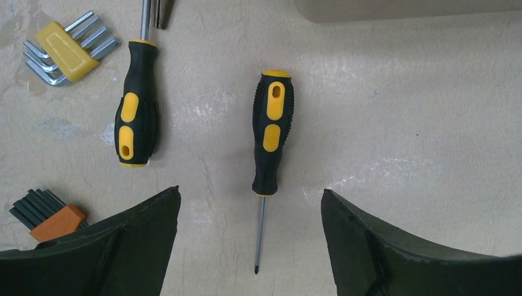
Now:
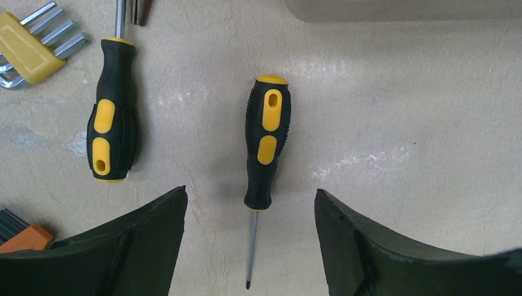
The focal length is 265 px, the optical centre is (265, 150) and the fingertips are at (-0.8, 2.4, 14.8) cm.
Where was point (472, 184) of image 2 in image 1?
[478, 176]
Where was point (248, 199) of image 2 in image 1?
[256, 185]
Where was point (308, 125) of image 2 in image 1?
[312, 117]
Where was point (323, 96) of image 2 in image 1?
[326, 89]
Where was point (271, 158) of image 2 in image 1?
[275, 146]
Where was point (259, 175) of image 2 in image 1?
[265, 161]
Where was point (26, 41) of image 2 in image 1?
[69, 45]
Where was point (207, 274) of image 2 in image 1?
[219, 257]
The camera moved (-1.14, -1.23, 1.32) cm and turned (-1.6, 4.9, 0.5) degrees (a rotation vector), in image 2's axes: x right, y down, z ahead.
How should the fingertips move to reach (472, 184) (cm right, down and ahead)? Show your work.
In image 1: (478, 176)
Lens distortion: small
Corrected for the turn = (478, 176) rotated by (1.6, -4.9, -0.5) degrees = (443, 166)
Parallax in x = 443 - 472 = -29 px
Pixels from centre = 443 - 265 = 178 px
Depth = (focal length * move right - pixels from centre * move ahead) / parallax = (265 * (-1.14) - 178 * 1.32) / (-29) = (-302.1 - 234.96) / (-29) = -537.06 / (-29) = 18.5 cm
Right of the camera ≈ 14.7 cm
Down from the camera ≈ 2.4 cm
From the fingertips = (right, down, depth) - fingertips = (14.7, 2.4, 18.5) - (-0.8, 2.4, 14.8) = (15.5, 0.0, 3.7) cm
Between the fingers? no
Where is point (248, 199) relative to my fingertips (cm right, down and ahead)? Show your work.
In image 1: (256, 185)
Lens distortion: small
Corrected for the turn = (256, 185) rotated by (1.6, -4.9, -0.5) degrees = (234, 178)
Parallax in y = 178 - 199 = -21 px
Pixels from centre = 178 - 150 = 28 px
Depth = (focal length * move down - pixels from centre * move ahead) / parallax = (265 * (-1.23) - 28 * 1.32) / (-21) = (-325.95 - 36.96) / (-21) = -362.91 / (-21) = 17.3 cm
Right of the camera = (x - centre x) * depth / focal length = (248 - 265) * 17.3 / 265 = -1.1 cm
Down from the camera = (y - centre y) * depth / focal length = (199 - 150) * 17.3 / 265 = 3.2 cm
From the fingertips = (right, down, depth) - fingertips = (-1.1, 3.2, 17.3) - (-0.8, 2.4, 14.8) = (-0.3, 0.8, 2.5) cm
Between the fingers? no
